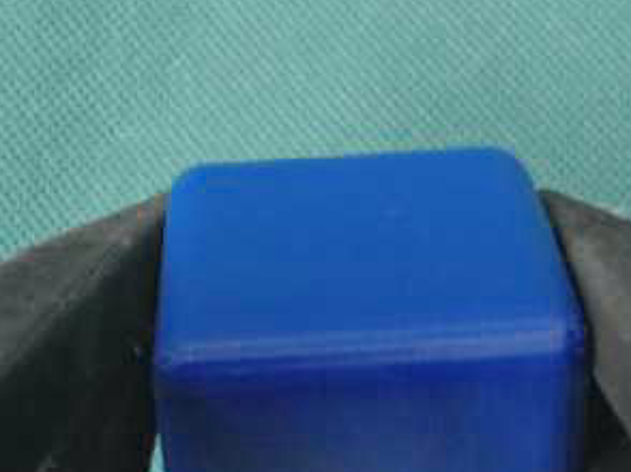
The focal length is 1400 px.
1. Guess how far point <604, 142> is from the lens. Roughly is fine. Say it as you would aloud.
two hundred twelve millimetres
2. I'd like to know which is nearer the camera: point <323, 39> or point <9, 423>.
point <9, 423>
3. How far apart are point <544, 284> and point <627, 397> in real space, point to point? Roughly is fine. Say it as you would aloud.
nineteen millimetres
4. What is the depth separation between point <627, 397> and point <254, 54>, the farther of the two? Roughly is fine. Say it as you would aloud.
one hundred eight millimetres
